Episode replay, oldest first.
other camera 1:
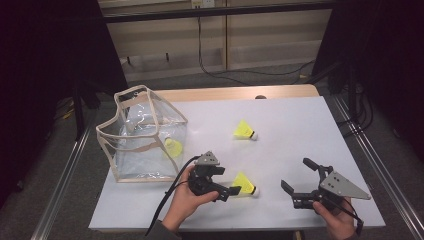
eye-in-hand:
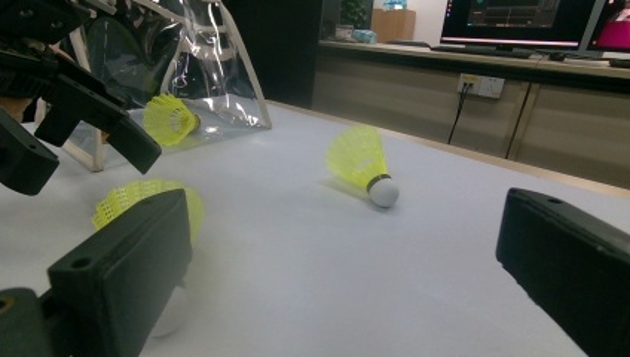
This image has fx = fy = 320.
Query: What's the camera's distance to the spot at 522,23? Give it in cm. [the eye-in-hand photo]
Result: around 137.7 centimetres
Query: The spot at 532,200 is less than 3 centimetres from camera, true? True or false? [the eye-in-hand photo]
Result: false
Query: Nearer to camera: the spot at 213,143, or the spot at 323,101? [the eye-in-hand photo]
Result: the spot at 213,143
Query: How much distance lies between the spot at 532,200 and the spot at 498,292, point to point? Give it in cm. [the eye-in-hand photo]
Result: around 15.8 centimetres
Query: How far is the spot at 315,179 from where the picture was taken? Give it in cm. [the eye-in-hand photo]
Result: around 34.9 centimetres
